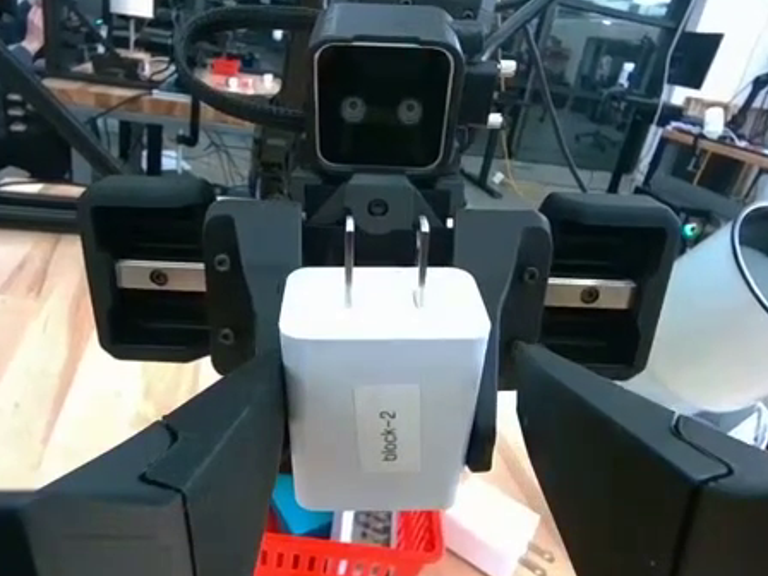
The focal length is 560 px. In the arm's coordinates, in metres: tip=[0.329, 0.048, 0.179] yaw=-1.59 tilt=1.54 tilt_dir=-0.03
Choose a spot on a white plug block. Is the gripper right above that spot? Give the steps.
White plug block: at (384, 355)
Going straight down, the gripper lands at: (413, 375)
Offset right in the image ≈ -0.008 m
Offset up in the image ≈ -0.010 m, ignoring height (the point only appears above the landing spot because of the viewpoint)
Image right, in the arm's axes = (cos(yaw), sin(yaw)) = (cos(-1.59), sin(-1.59)) = (-0.019, -1.000)
Image up, in the arm's axes = (-sin(yaw), cos(yaw)) = (1.000, -0.019)
Move = offset right * image right + offset up * image up = -0.008 * (-0.019, -1.000) + (-0.010) * (1.000, -0.019) = (-0.010, 0.008) m
New position = tip + move = (0.329, 0.048) + (-0.010, 0.008) = (0.319, 0.056) m
Distance to move = sqrt((-0.010)^2 + 0.008^2) = 0.013 m
Lined up (within 0.02 m)? 0.013 < 0.02, so yes
